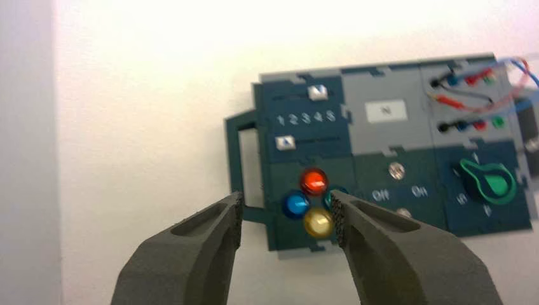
**In the real world, how wide is the red button at (313, 182)? No need to be exact. Spell it out.**
Three centimetres

**Find the distance between the red button at (313, 182) and the camera. No need to be exact. Spell it out.**
Thirty-one centimetres

